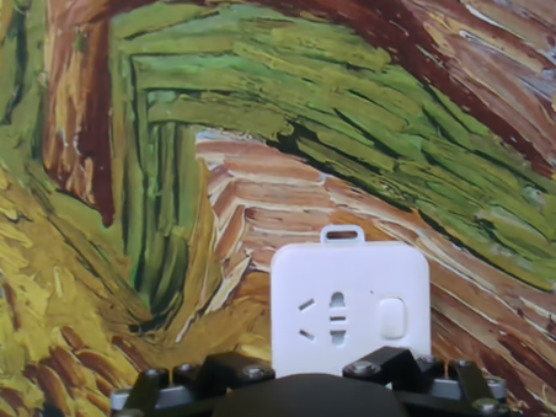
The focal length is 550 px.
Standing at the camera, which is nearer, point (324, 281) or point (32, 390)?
point (324, 281)

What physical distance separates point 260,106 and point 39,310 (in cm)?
14.2

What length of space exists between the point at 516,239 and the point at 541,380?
0.075 metres

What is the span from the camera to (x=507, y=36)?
0.275 meters

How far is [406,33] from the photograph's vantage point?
27.4cm

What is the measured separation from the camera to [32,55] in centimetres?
27.0

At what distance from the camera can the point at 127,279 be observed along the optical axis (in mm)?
274

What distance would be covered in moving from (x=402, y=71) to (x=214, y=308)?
150mm

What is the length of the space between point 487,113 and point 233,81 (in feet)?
0.423

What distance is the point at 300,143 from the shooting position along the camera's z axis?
274 mm

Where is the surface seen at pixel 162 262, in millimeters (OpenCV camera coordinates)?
(-55, 26, 274)

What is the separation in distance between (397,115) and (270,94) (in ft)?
0.212

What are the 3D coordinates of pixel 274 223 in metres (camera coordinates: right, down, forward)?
(-0.001, 0.007, 0.275)

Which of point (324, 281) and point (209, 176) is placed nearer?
point (324, 281)

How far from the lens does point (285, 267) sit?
247 millimetres

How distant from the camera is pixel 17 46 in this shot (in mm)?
269

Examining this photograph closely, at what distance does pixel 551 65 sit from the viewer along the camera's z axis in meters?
0.276

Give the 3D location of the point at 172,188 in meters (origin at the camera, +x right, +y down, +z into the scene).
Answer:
(-0.051, -0.010, 0.273)

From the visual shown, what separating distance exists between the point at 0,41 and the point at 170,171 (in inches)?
3.84

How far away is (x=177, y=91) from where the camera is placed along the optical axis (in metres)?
0.272

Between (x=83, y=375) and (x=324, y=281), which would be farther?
(x=83, y=375)
